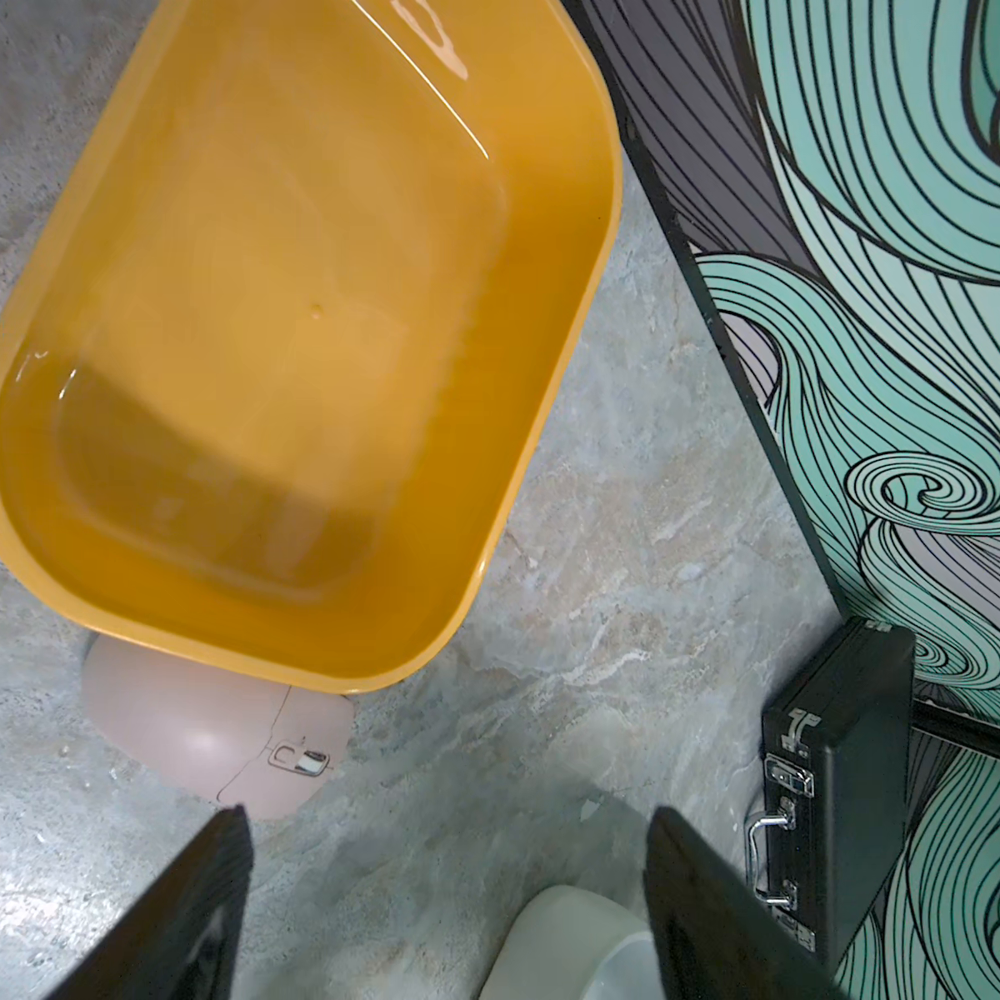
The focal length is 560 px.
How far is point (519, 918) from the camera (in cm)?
36.8
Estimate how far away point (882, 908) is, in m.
0.718
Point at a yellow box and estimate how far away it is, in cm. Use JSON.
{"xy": [296, 345], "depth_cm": 23.0}
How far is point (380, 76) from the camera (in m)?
0.228
